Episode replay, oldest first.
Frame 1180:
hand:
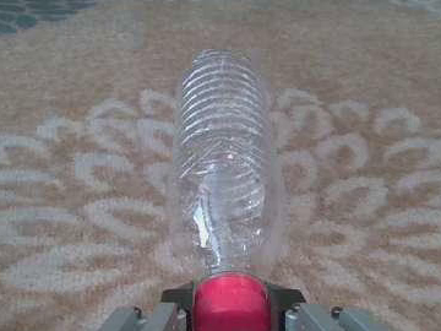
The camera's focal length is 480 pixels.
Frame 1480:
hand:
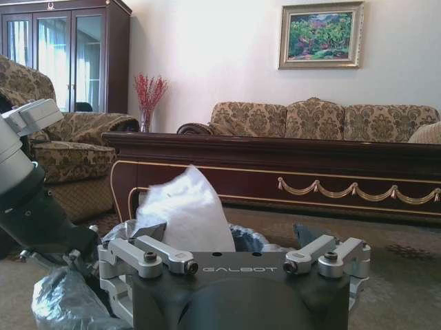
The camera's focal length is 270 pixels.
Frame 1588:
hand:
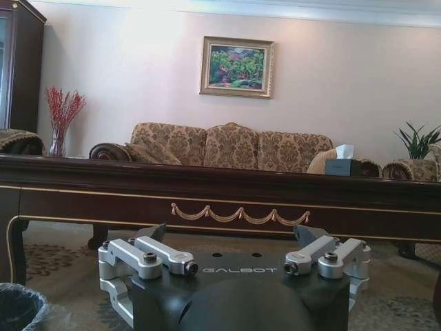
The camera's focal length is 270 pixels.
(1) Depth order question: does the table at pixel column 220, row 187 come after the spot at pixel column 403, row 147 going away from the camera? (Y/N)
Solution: N
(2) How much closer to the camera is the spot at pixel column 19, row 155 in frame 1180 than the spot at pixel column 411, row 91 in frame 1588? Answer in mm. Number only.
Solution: 2641
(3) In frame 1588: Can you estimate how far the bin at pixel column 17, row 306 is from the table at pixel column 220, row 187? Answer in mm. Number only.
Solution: 564
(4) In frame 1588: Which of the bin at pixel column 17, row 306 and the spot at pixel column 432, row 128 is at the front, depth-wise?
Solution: bin at pixel column 17, row 306
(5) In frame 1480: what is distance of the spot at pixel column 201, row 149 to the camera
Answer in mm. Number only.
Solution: 888
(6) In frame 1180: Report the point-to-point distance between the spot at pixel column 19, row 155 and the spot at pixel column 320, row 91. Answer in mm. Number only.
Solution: 268
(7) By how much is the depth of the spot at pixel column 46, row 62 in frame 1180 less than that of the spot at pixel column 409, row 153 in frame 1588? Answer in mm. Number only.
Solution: 2292
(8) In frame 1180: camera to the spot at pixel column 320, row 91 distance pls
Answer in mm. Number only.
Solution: 451
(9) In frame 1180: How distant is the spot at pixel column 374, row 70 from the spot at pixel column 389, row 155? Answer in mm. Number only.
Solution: 163
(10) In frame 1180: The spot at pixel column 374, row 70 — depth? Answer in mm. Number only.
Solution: 495
